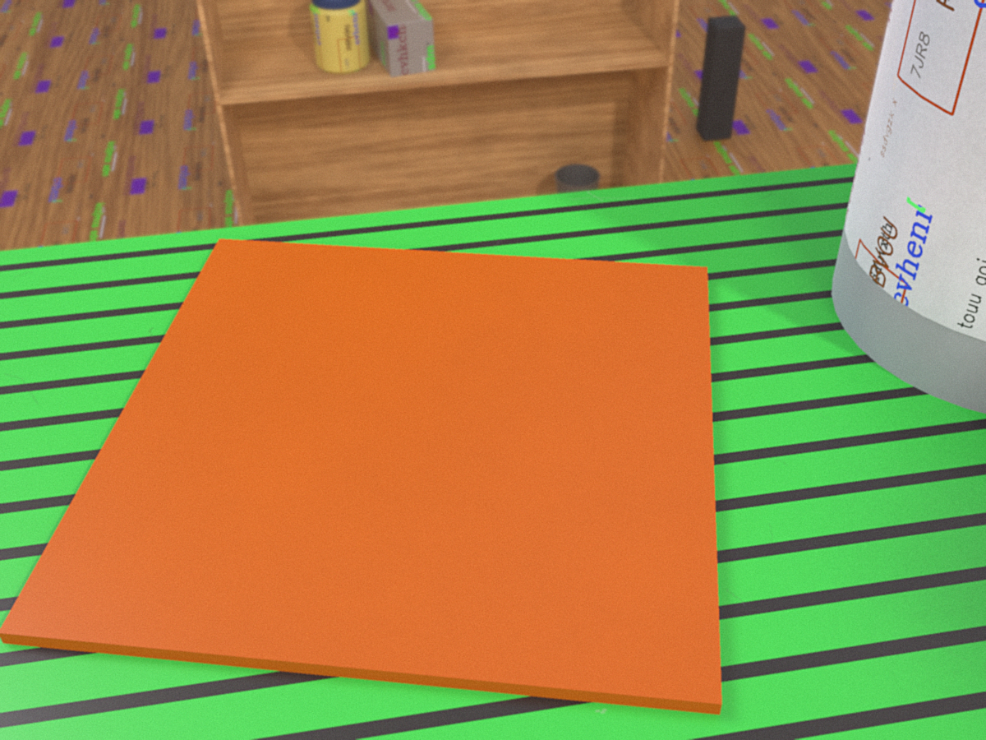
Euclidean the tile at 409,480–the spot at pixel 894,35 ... 11 cm
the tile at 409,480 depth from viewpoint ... 18 cm
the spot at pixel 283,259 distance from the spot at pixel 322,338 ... 3 cm
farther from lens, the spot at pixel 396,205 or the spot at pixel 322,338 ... the spot at pixel 396,205
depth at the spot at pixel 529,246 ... 24 cm
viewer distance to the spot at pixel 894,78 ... 19 cm
